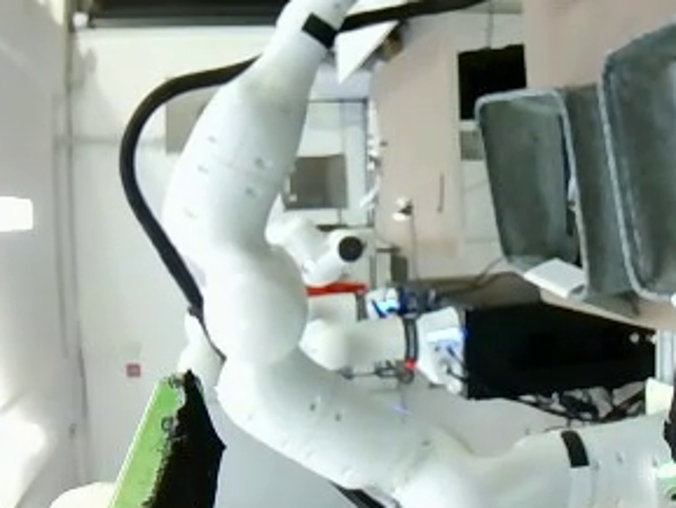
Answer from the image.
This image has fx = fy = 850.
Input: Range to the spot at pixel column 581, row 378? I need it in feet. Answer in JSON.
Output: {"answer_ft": 6.6}
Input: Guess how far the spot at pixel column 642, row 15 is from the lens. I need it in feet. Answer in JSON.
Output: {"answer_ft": 2.8}
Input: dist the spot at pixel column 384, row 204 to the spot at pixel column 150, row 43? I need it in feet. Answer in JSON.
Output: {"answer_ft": 10.1}
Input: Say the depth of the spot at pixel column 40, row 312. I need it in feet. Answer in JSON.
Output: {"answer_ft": 14.6}
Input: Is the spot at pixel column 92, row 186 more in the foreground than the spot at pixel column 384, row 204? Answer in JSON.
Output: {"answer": false}
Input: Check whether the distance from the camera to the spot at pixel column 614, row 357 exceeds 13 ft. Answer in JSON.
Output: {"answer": false}
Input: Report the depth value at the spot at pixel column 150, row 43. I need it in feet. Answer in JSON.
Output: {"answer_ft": 17.0}
